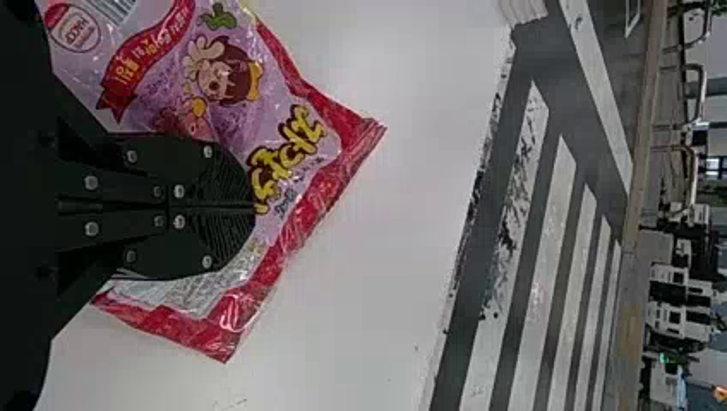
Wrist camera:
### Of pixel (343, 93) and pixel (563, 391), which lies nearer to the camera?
Pixel (343, 93)

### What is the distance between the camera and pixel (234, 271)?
0.23 m

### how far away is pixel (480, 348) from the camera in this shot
2.18 m

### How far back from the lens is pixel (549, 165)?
2.88 m

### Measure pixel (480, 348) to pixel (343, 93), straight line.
2.22 m

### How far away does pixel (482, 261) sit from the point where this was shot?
2.14 m

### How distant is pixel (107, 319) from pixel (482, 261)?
2.12 m

